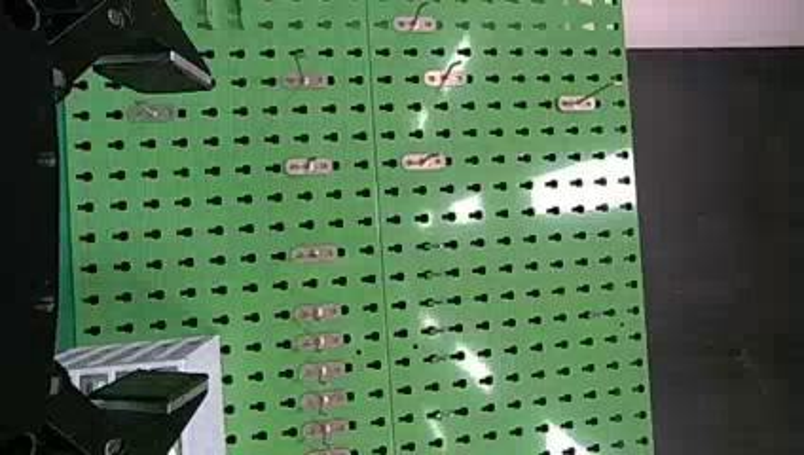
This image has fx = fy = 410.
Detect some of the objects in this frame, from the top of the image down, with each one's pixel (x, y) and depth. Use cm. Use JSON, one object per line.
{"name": "green perforated pegboard", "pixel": [401, 228], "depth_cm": 72.0}
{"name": "white plastic box", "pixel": [90, 368], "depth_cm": 51.9}

